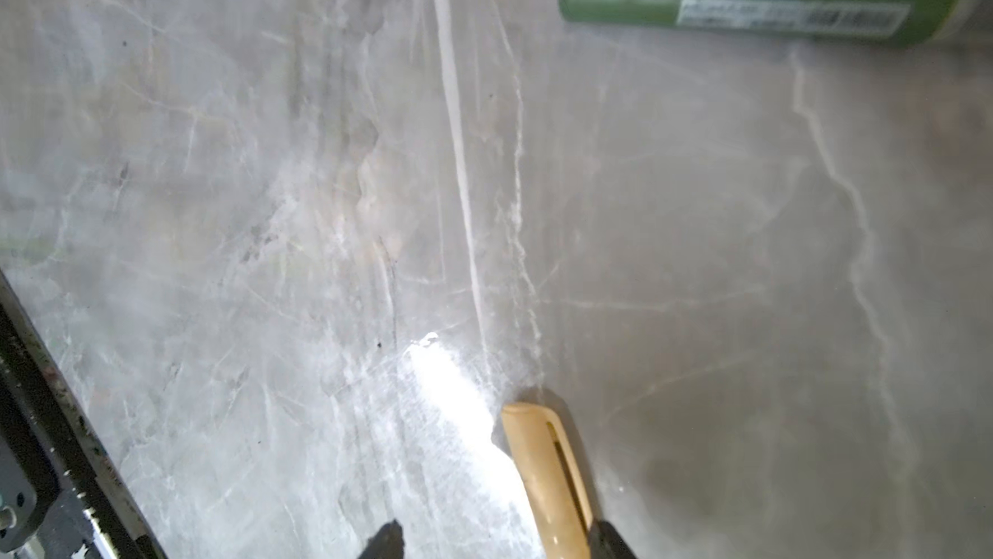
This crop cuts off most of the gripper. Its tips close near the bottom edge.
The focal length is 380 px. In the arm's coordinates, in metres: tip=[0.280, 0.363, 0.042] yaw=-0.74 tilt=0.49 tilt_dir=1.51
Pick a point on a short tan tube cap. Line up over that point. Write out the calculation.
Short tan tube cap: pixel (550, 500)
Where the gripper would land: (520, 491)
Gap right in the picture: about 0.010 m
Gap up in the picture: about 0.000 m
Picture right, in the arm's axes = (cos(yaw), sin(yaw)) = (cos(-0.74), sin(-0.74)) = (0.738, -0.674)
Picture up, in the arm's axes = (-sin(yaw), cos(yaw)) = (0.674, 0.738)
Move = gap right * picture right + gap up * picture up = 0.010 * (0.738, -0.674) + 0.000 * (0.674, 0.738) = (0.007, -0.007) m
Target = tip + move = (0.280, 0.363) + (0.007, -0.007) = (0.287, 0.356) m
Distance to move = sqrt(0.007^2 + (-0.007)^2) = 0.010 m
Lined up to begin with (within 0.02 m)? 0.010 < 0.02, so yes
